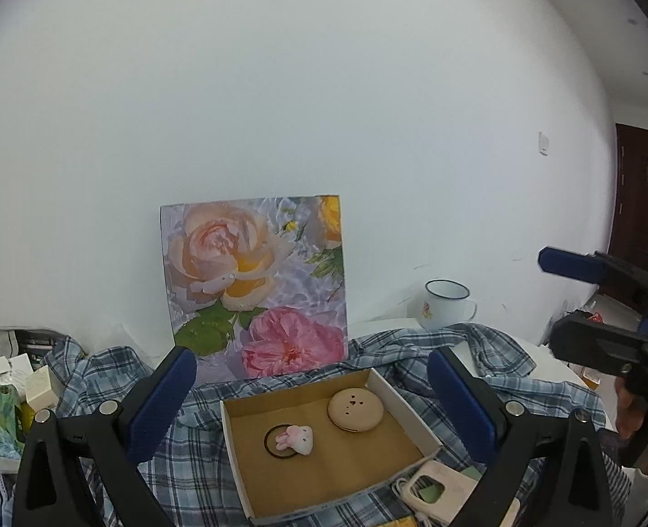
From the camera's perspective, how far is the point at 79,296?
36.5 cm

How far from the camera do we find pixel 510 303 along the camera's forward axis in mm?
912

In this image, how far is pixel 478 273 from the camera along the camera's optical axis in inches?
30.11

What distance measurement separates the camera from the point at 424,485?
0.224m

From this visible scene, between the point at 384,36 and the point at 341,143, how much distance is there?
11.54 inches

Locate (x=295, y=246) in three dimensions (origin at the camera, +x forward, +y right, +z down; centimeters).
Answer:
(44.7, -4.6, -2.8)

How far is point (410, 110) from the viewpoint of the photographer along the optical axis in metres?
0.529

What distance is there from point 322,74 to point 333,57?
0.162ft

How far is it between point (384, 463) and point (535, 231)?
3.416ft

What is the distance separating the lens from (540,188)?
82.0 centimetres

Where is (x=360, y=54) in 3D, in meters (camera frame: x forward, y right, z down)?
(0.447, 0.079, -0.427)

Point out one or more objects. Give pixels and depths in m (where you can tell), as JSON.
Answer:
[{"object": "blue plaid shirt", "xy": [204, 473], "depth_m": 0.248}, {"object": "cord", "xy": [400, 486]}, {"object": "round tan macaron toy", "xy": [354, 409], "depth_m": 0.361}, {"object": "shallow cardboard box", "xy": [406, 408], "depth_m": 0.335}, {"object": "white enamel mug", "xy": [444, 303], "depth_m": 0.548}]

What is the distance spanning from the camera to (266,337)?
1.429 ft

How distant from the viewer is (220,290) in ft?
1.347

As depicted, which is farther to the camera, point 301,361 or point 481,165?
point 481,165

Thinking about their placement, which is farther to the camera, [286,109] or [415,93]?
[415,93]

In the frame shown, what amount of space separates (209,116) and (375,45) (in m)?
0.379
